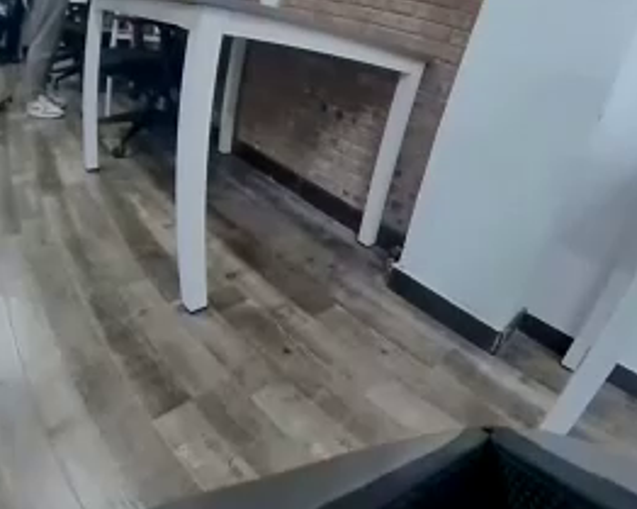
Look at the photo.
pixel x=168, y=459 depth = 70.7 centimeters
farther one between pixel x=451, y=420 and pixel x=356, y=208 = pixel x=356, y=208
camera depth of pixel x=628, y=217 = 75.4 centimeters
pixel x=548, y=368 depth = 94.8 centimeters
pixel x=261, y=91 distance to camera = 194.1 centimeters
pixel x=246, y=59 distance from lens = 200.2 centimeters
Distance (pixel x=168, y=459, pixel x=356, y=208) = 115.2 centimeters
